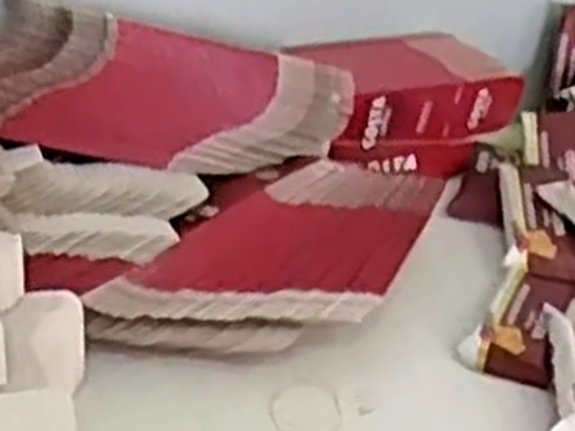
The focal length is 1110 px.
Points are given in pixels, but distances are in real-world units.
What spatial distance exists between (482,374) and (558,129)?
0.307 metres

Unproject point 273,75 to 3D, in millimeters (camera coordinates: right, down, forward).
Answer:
(-9, -89, 694)

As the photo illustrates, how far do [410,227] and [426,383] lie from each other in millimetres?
124

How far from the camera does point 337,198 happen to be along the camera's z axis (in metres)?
0.713

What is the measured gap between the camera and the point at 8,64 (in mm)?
682

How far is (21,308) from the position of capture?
56.8 centimetres

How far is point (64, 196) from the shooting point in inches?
25.08

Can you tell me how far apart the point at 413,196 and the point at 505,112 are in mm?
176

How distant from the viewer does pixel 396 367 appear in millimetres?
652

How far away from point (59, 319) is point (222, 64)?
19.2 centimetres

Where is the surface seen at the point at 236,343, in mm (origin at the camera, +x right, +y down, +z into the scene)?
(-29, 72, 635)

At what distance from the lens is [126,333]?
0.621m

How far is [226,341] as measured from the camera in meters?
0.635

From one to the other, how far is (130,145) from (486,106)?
30.7 cm

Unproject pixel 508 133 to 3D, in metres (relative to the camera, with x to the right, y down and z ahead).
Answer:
(0.182, -0.068, 0.908)

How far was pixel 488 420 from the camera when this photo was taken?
2.006 feet

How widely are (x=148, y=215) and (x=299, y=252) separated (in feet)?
0.306

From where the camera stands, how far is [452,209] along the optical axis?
0.839 m
